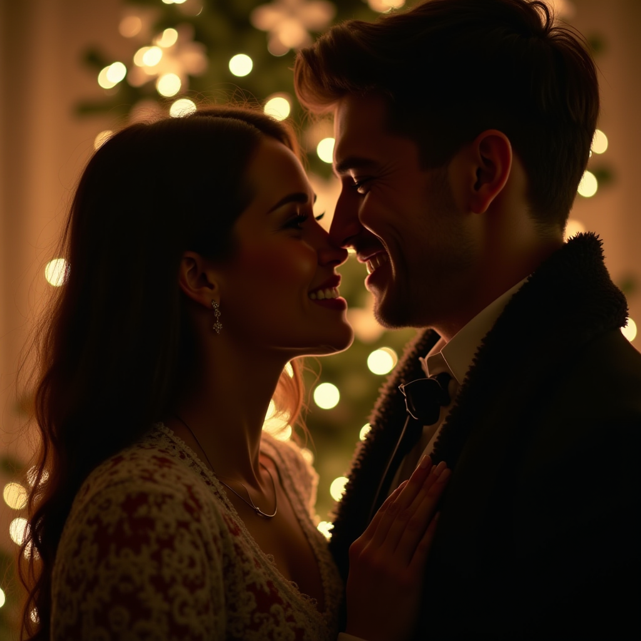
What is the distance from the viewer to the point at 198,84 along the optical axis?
87.6 inches

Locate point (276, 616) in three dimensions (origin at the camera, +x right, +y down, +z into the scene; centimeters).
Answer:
(-8, 52, 122)

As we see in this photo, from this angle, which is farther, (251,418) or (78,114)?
(78,114)

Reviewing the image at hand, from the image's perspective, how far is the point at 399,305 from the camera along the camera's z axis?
5.23 ft

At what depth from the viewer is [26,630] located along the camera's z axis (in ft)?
4.86

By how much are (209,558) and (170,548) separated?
0.30ft

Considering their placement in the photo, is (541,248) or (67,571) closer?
(67,571)

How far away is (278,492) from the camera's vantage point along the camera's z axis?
1657 millimetres

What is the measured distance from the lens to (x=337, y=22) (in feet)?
7.41

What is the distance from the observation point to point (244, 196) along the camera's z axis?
146cm

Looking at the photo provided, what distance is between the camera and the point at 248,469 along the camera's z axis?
1.54 metres

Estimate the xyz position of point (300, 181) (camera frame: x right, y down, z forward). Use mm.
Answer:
(-45, -311, 1564)

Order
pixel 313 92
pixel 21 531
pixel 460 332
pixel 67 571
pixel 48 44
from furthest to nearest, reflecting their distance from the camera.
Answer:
pixel 48 44, pixel 21 531, pixel 313 92, pixel 460 332, pixel 67 571

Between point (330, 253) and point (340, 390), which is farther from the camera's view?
point (340, 390)

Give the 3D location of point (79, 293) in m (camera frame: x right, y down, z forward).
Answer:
(-0.48, -0.05, 1.41)

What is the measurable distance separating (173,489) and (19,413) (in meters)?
1.21

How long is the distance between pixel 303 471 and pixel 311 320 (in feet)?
1.70

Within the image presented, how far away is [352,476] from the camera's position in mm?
1638

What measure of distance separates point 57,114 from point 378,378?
218cm

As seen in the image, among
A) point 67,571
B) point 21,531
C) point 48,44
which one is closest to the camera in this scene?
point 67,571

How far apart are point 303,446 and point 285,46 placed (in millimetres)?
1337

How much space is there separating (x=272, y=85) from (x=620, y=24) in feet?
6.70

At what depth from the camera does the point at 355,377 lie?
232 centimetres
